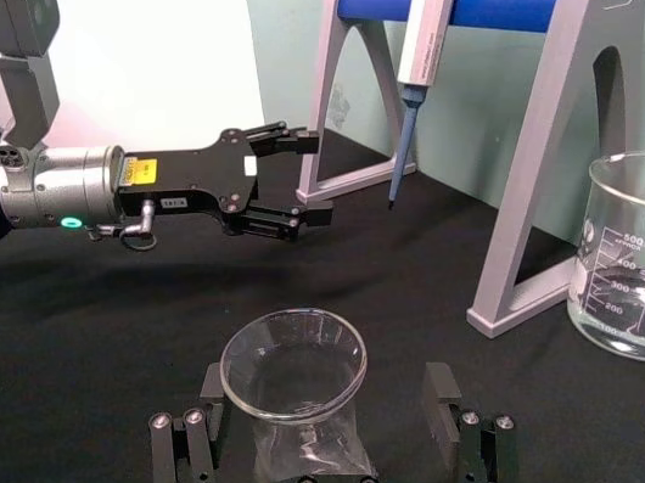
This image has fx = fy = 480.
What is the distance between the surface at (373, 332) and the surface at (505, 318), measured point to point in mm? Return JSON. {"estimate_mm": 98}
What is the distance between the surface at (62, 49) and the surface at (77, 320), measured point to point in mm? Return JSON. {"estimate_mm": 704}
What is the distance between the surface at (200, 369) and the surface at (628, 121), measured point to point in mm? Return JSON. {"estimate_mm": 348}
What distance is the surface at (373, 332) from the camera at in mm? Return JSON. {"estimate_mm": 371}
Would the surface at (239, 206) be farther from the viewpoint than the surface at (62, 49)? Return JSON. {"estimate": false}
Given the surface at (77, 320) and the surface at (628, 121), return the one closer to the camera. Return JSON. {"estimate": "surface at (628, 121)"}
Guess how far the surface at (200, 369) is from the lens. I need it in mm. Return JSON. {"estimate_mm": 347}
